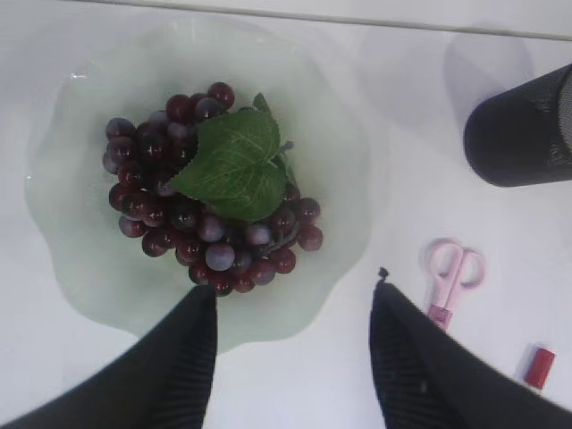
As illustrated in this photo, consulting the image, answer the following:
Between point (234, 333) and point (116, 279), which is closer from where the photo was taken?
point (116, 279)

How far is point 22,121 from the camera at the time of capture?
315 mm

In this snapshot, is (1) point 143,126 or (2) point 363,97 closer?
(1) point 143,126

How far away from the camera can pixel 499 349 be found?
1.237 feet

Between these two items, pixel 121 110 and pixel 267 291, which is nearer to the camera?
pixel 121 110

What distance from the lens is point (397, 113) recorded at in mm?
369

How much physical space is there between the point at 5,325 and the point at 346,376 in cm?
25.2

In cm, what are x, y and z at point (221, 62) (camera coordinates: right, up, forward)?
(-4.5, 9.4, 30.0)

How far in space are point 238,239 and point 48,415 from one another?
231 millimetres

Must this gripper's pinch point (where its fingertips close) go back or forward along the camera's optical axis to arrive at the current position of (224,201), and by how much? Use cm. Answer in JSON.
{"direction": "forward", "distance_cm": 15.9}

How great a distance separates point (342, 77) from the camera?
1.186 feet

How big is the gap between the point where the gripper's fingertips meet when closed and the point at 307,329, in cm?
23.8

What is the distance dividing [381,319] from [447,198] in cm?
29.2

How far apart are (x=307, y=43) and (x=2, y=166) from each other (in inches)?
9.61

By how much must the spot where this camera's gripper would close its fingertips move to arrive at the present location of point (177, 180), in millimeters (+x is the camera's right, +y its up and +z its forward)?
(-67, 43, 141)

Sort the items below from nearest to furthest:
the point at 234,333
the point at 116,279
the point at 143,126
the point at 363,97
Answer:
the point at 143,126, the point at 116,279, the point at 234,333, the point at 363,97

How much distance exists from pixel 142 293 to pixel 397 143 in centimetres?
23.2

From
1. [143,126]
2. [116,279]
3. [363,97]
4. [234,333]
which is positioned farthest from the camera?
[363,97]

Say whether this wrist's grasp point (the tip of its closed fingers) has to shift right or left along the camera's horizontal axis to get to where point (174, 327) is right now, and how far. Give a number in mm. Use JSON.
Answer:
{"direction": "left", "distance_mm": 26}

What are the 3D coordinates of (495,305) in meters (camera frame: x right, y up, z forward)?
(0.178, -0.090, 0.378)

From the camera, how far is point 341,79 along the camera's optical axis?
36.1 centimetres

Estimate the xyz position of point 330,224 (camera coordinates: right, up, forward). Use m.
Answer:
(0.032, -0.018, 0.323)

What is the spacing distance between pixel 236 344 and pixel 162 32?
22.8 cm

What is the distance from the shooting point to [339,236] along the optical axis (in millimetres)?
333

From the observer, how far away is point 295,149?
307 millimetres

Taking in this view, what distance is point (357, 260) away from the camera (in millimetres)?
357

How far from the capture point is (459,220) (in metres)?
0.376
